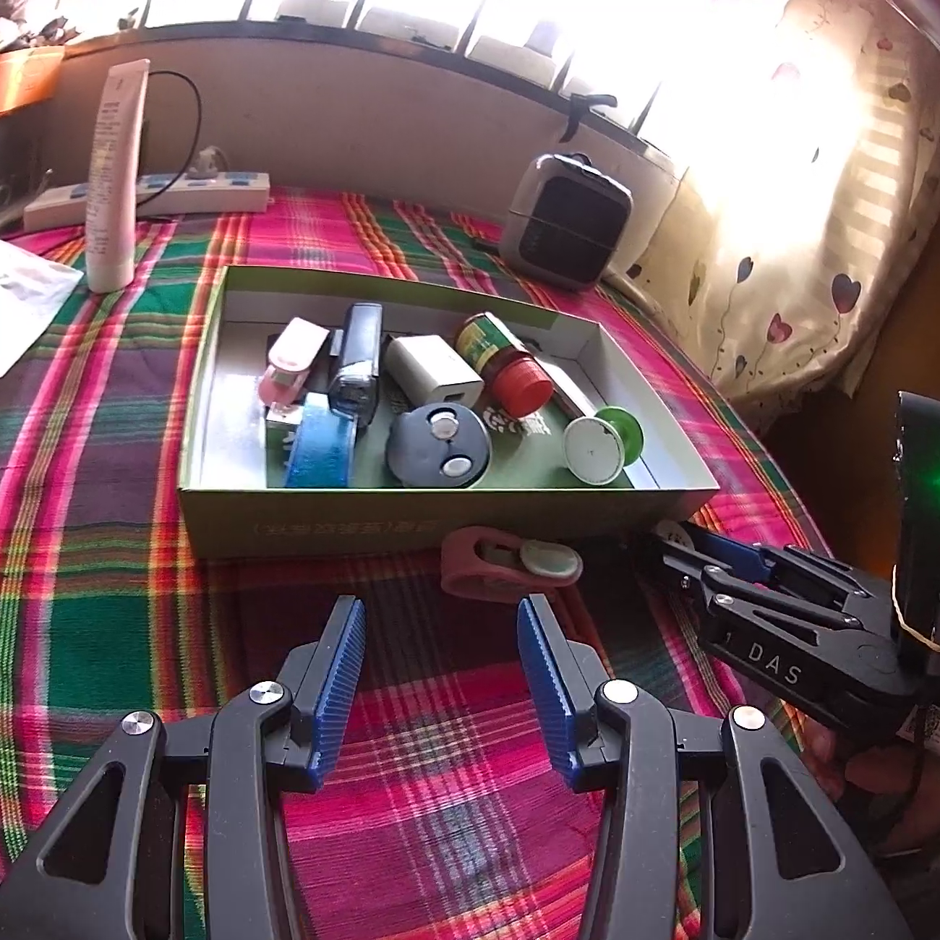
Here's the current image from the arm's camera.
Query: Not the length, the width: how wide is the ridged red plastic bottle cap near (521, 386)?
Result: 28 mm
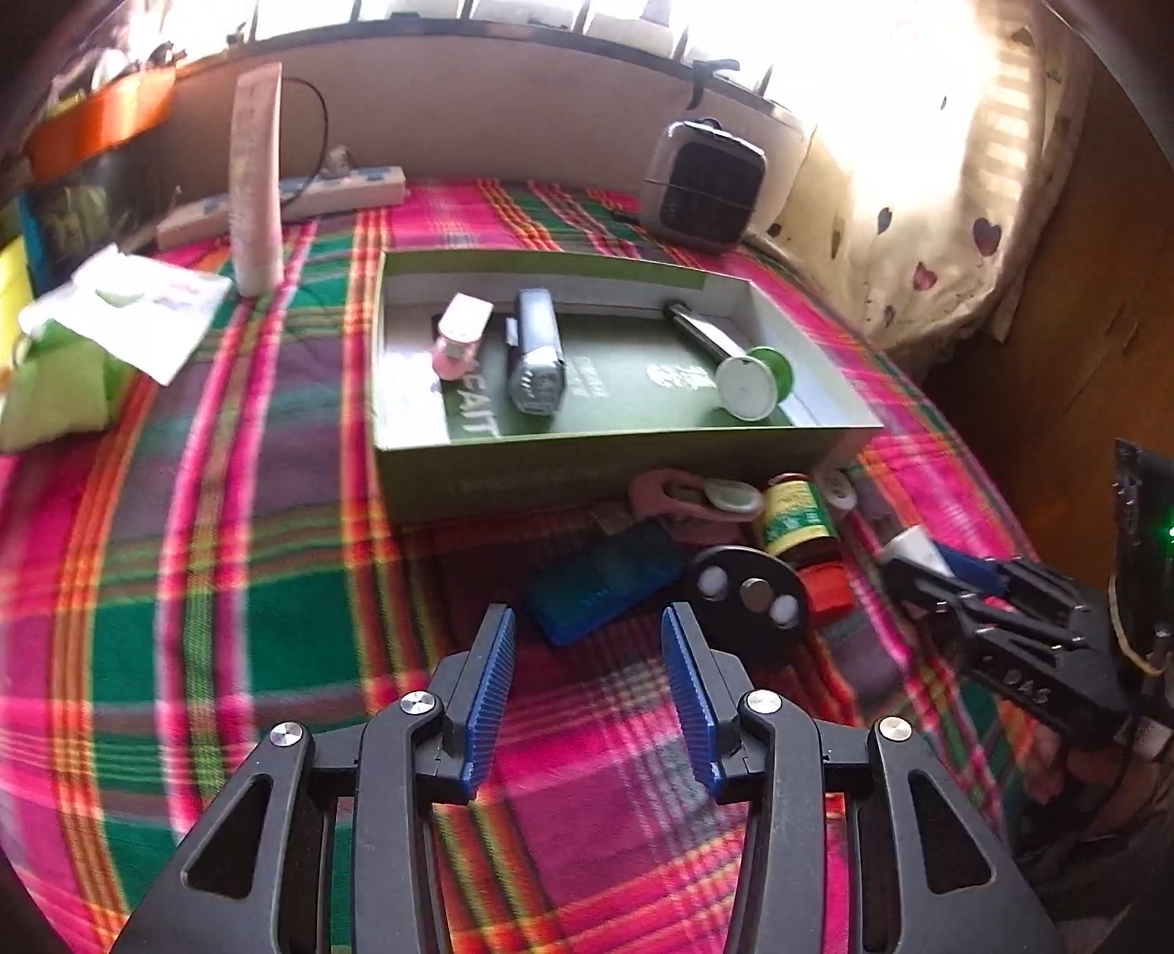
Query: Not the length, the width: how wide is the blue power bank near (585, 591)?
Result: 21 mm
